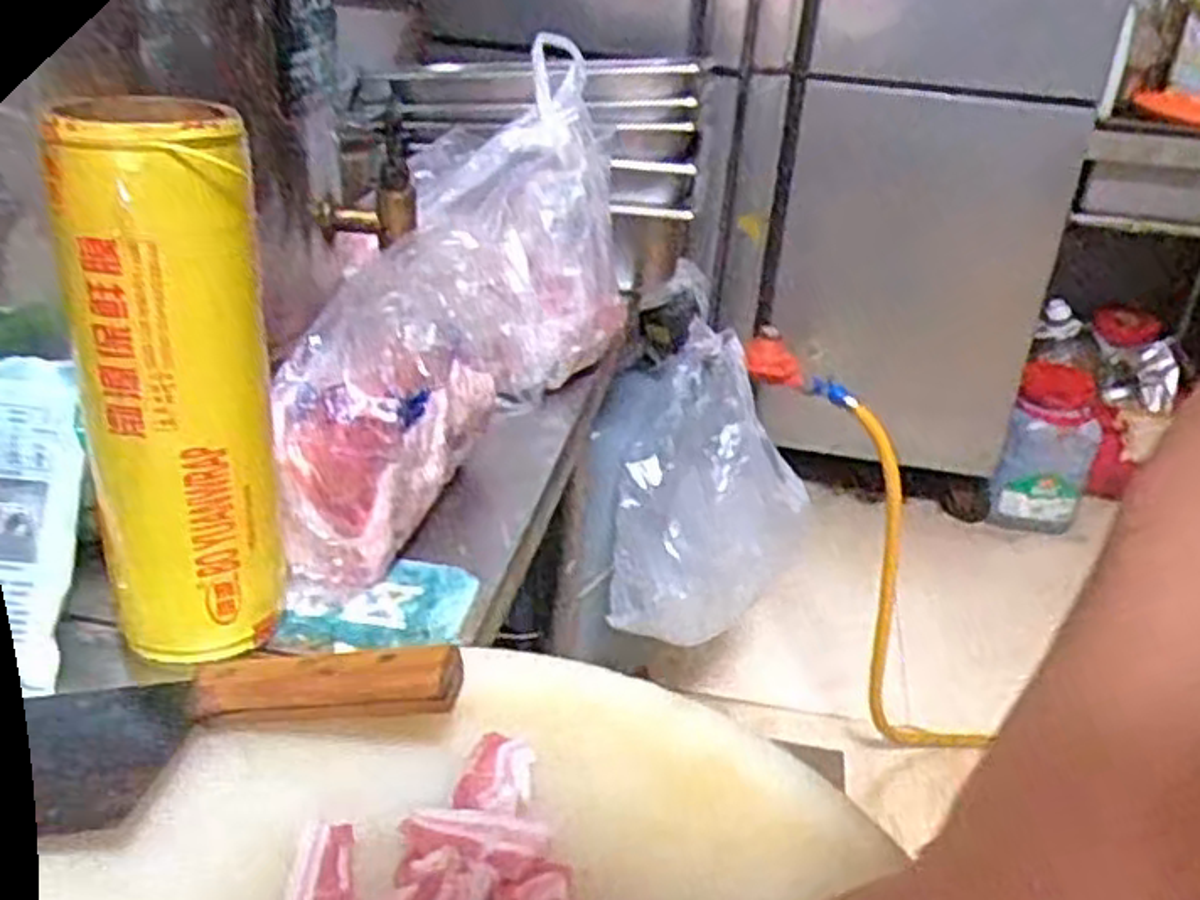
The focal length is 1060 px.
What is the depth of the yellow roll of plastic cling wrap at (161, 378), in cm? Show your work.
Edge pixels: (140, 95), (197, 664)
Physical size ≈ 27.8 cm
Apparent size = √((197 - 140)² + (664 - 95)²) = 572 px
Depth = focal length · physical size / apparent size = 1060 · 27.8 / 572 = 51.5 cm
